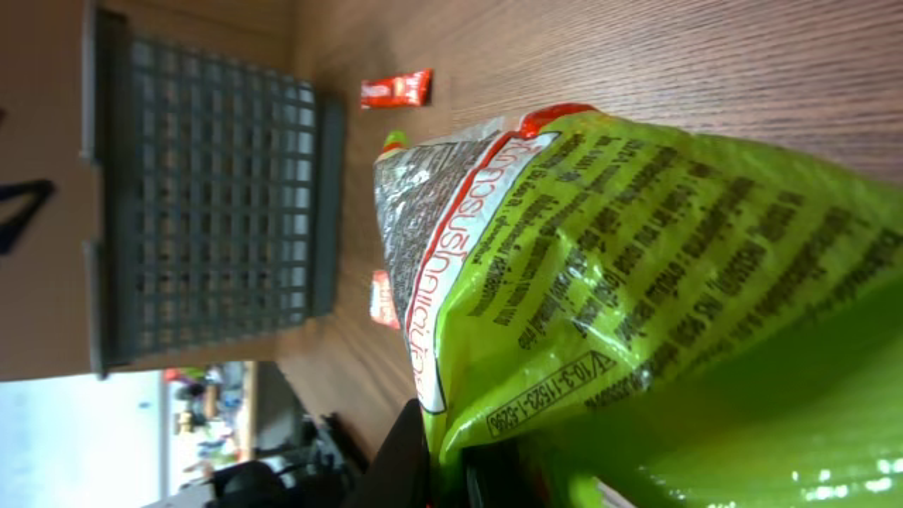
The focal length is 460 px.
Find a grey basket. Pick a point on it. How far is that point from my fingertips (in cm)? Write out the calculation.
Where the fingertips would meet: at (446, 420), depth ≈ 9.5 cm
Grey basket: at (205, 143), depth ≈ 52.8 cm
Ahead = object depth − fingertip depth = 52.8 − 9.5 = 43.3 cm
Right of the fingertips ≈ -28.1 cm
Down from the fingertips ≈ -16.2 cm
Straight-line distance = √(ahead² + right² + down²) = √(43.3² + (-28.1)² + (-16.2)²) = 54.1 cm
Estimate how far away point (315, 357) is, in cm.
73.9
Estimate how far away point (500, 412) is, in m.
0.07
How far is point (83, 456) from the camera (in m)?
2.05
